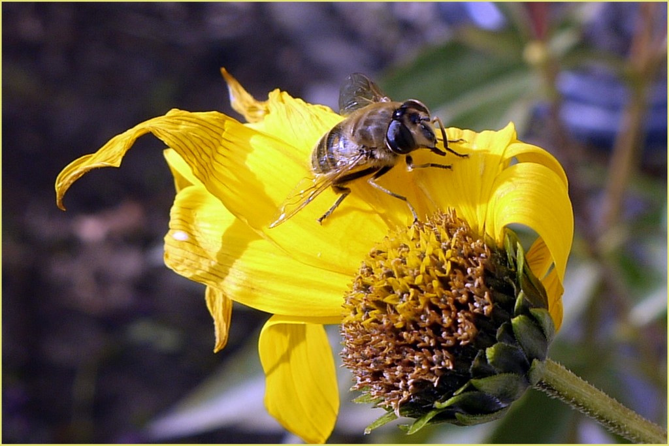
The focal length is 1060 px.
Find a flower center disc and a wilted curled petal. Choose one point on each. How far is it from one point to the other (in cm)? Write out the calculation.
Flower center disc: pixel (417, 313), depth ≈ 10.3 cm
Wilted curled petal: pixel (125, 145), depth ≈ 10.3 cm
Offset across the image ≈ 3.3 cm
Depth offset = 10.3 − 10.3 = 0.0 cm
Straight-line distance = √(offset across the image² + depth offset²) = √(3.3² + 0.0²) = 3.3 cm
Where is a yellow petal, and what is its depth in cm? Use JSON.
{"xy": [266, 187], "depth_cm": 11.1}
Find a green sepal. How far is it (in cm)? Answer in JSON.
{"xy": [472, 402], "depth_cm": 10.0}
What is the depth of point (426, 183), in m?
0.110
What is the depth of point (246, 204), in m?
0.110
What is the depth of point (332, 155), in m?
0.112
